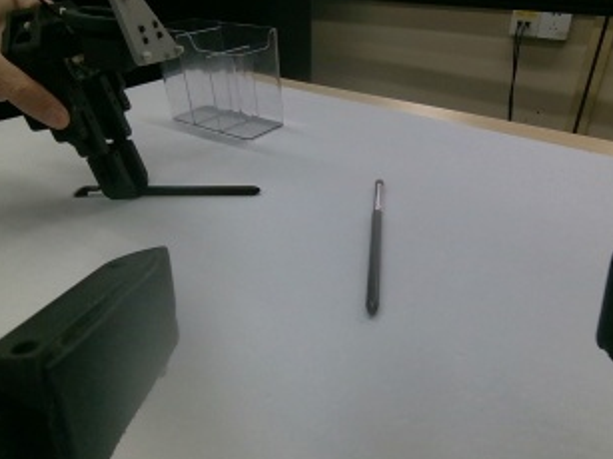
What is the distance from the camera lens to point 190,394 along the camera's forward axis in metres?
0.203

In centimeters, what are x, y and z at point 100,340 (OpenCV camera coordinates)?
(-2.9, 1.6, 6.5)

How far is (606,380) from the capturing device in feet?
0.614

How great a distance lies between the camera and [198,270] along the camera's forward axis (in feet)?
0.917

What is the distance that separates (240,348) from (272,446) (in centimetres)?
5.7

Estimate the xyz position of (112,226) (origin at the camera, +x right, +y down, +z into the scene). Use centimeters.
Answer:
(-14.0, -0.2, 32.9)

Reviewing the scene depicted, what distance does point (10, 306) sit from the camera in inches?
10.35

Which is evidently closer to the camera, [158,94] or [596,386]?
[596,386]

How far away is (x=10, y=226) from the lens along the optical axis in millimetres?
338

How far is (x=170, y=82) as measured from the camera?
1.601 feet

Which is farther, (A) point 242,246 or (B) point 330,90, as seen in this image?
(B) point 330,90

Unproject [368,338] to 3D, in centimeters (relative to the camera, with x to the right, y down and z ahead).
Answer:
(3.2, 5.6, 22.2)

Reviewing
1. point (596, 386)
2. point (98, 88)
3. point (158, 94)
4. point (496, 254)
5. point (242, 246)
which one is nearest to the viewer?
point (596, 386)

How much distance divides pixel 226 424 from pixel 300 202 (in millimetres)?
189

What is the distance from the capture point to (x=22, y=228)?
13.18 inches

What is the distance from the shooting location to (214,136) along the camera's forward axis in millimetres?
473

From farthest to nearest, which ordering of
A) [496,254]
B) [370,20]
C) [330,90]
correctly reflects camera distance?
[370,20], [330,90], [496,254]

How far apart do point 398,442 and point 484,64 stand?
1.531 metres

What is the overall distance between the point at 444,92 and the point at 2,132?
140.9 cm

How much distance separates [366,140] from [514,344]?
0.280 meters

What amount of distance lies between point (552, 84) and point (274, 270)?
143.5 centimetres

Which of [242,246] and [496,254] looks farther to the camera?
[242,246]

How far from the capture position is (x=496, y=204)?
324mm
